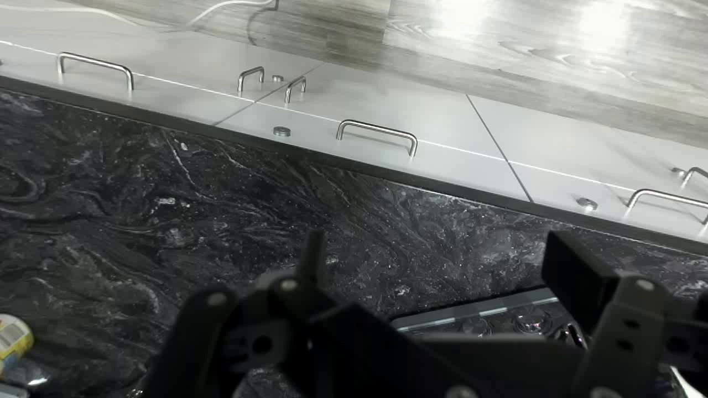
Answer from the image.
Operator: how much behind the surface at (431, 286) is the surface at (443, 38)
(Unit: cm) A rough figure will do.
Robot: 37 centimeters
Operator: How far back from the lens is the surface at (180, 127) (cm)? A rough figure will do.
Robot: 45 centimeters
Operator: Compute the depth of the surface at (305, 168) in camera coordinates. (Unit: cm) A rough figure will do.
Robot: 44 centimeters
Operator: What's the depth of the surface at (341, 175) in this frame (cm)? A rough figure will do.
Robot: 44 centimeters
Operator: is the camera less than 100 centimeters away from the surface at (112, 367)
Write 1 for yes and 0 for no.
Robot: 1
